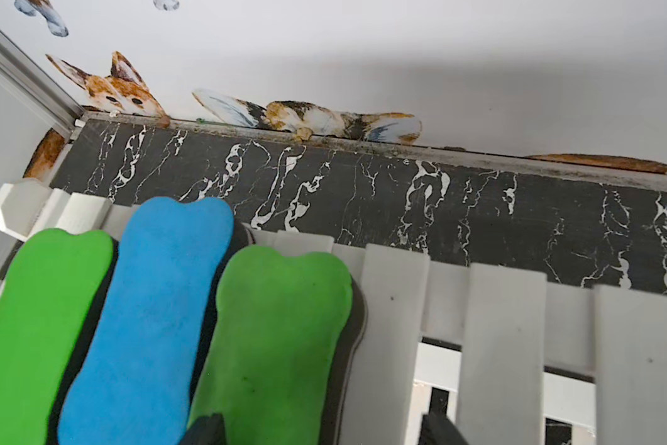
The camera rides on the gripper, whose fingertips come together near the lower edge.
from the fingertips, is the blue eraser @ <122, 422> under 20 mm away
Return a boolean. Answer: False
